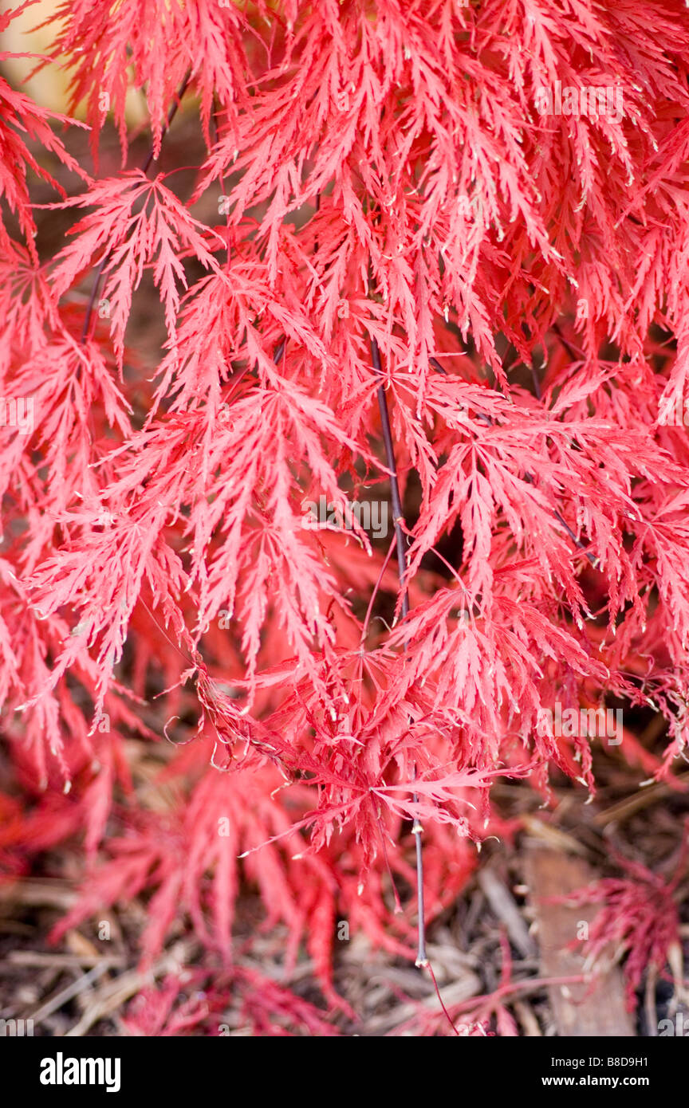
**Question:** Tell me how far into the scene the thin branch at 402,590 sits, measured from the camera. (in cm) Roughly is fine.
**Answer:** 52

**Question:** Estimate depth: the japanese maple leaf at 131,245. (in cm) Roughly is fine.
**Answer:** 52

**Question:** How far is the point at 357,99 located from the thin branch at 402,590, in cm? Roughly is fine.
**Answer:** 18

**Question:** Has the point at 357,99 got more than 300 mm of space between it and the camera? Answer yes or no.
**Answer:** yes

